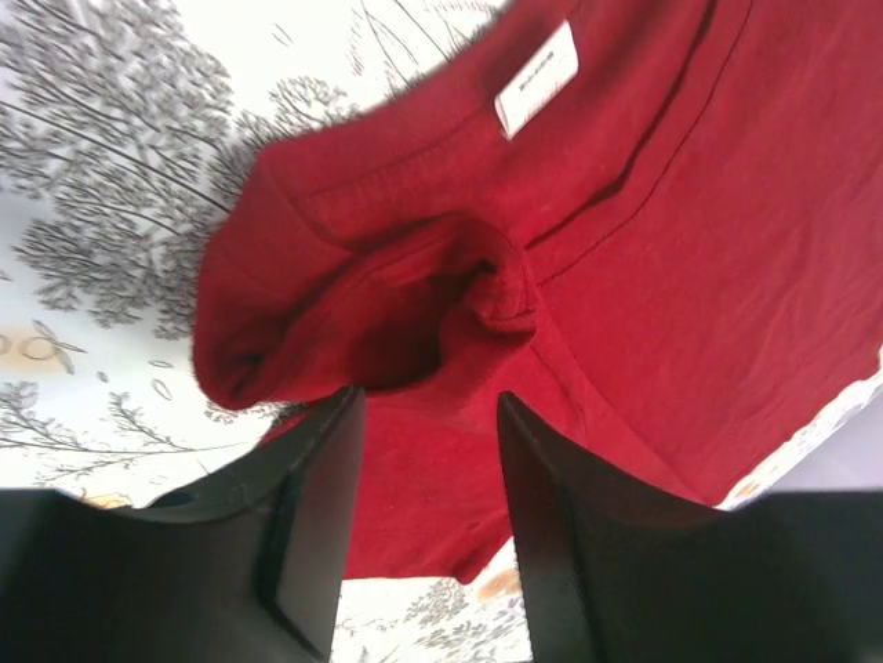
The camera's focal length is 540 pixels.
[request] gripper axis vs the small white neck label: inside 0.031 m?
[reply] No.
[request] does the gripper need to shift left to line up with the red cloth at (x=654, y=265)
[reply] No.
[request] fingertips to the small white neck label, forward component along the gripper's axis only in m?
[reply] Approximately 0.060 m.
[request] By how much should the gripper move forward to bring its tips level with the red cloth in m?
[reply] Approximately 0.095 m.
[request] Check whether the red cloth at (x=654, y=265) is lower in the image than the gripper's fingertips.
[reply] No.
